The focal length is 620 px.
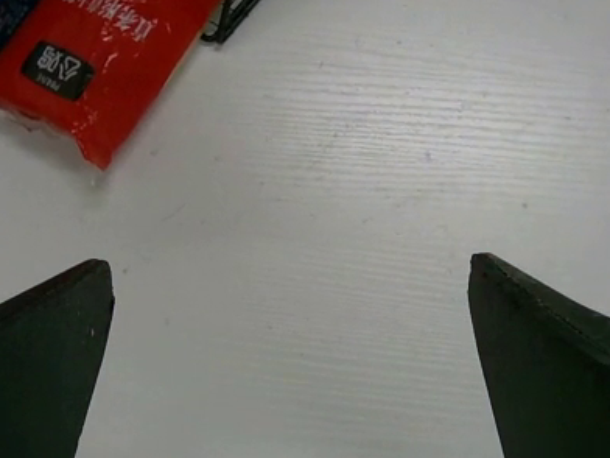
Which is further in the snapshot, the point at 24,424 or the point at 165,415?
the point at 165,415

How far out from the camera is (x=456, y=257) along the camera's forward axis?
1.048 feet

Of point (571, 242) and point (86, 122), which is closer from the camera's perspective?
point (86, 122)

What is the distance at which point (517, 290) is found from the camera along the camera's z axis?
11.5cm

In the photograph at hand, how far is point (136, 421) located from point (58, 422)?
0.658 feet

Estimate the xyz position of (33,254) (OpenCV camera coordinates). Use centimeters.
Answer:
(-13.9, 1.3, 31.7)

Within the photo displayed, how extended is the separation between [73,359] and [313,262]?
0.651ft

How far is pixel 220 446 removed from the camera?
0.308 meters

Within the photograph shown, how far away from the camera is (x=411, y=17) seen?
33.4cm

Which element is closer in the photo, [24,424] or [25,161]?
[24,424]

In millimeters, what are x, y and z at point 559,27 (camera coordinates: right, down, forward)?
(143, -113, 335)

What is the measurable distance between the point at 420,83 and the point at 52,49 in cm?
18.9

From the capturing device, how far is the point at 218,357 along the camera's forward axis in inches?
12.30

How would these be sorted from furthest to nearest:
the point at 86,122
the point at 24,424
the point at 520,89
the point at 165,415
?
the point at 520,89 > the point at 165,415 > the point at 86,122 > the point at 24,424

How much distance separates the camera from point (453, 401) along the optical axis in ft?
1.022

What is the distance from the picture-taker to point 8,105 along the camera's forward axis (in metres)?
0.297

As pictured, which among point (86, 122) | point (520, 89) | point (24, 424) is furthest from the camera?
point (520, 89)

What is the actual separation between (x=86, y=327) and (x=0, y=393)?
3.6cm

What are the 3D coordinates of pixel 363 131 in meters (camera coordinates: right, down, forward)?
(0.031, -0.052, 0.327)

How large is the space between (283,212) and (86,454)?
0.501ft

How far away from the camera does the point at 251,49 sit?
1.085 ft

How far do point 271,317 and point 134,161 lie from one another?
0.355ft

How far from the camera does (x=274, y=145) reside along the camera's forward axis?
0.325m
